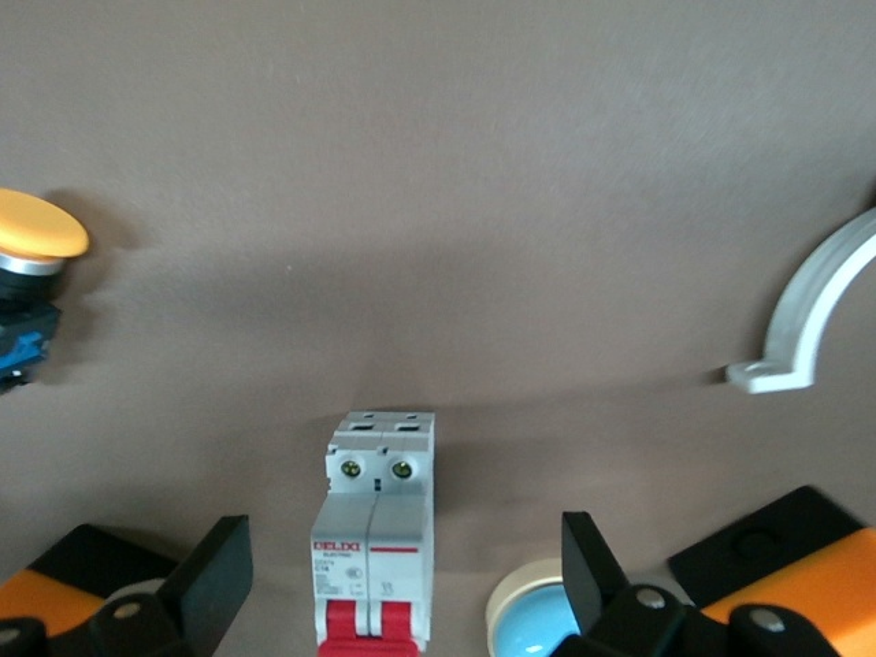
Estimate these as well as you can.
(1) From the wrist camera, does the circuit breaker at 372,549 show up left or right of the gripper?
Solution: left
